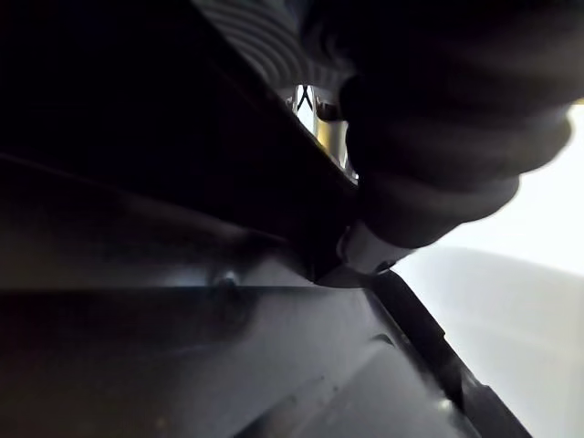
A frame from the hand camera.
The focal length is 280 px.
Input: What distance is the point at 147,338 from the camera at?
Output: Estimated at 6.7 cm.
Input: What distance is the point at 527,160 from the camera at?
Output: Estimated at 6.1 cm.
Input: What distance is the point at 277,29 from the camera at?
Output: Estimated at 7.6 cm.
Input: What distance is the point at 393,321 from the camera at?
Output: Estimated at 19.7 cm.
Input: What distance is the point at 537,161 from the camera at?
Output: Estimated at 6.2 cm.
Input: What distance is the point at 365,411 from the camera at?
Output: Estimated at 11.1 cm.
